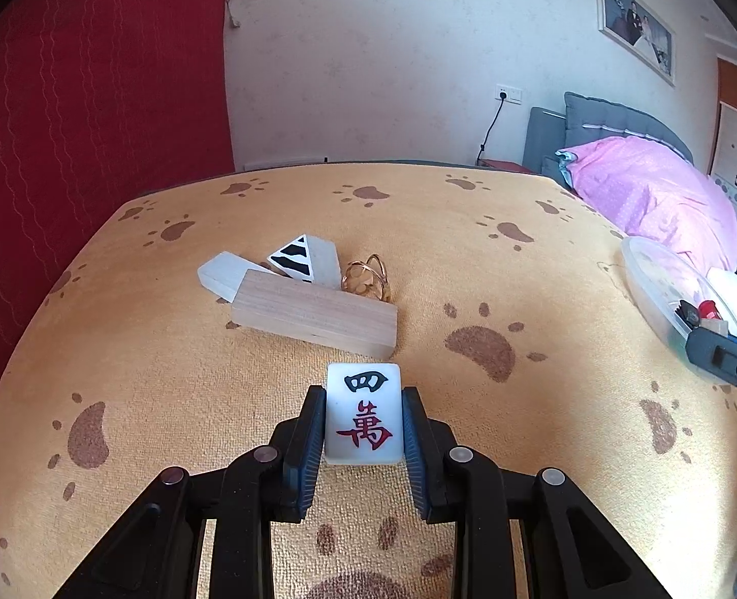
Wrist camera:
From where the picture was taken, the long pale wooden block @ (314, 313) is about 162 millimetres away.
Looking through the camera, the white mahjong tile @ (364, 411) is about 109 millimetres away.
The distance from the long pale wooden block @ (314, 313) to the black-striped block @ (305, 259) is 44 millimetres.
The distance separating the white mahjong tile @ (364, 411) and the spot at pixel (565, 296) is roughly 205 millimetres.
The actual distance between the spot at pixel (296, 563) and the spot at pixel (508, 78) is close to 1873 millimetres.
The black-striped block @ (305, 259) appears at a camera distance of 191 millimetres.
